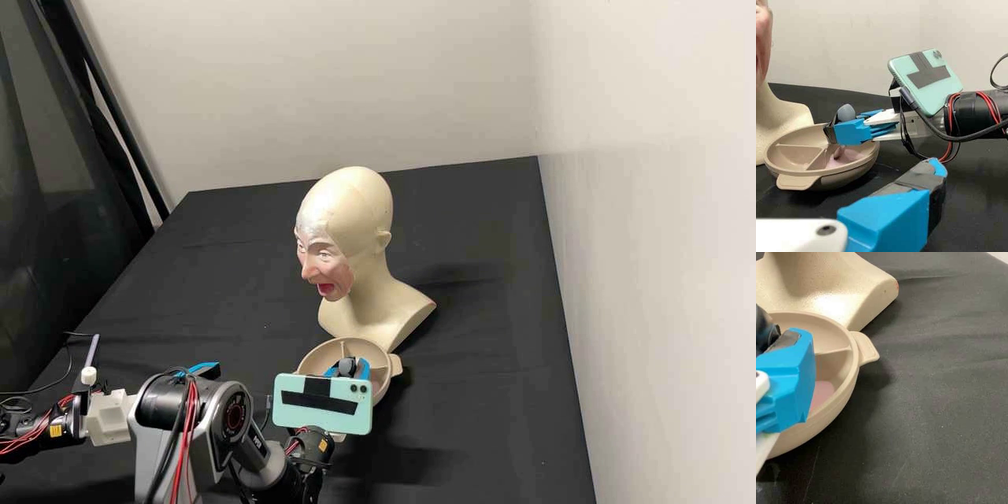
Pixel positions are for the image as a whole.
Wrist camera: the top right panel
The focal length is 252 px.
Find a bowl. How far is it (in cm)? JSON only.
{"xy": [780, 169], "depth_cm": 34.4}
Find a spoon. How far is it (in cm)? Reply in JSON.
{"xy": [844, 111], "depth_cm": 36.6}
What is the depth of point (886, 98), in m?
0.686
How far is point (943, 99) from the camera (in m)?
0.304
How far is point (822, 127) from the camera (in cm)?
45.1
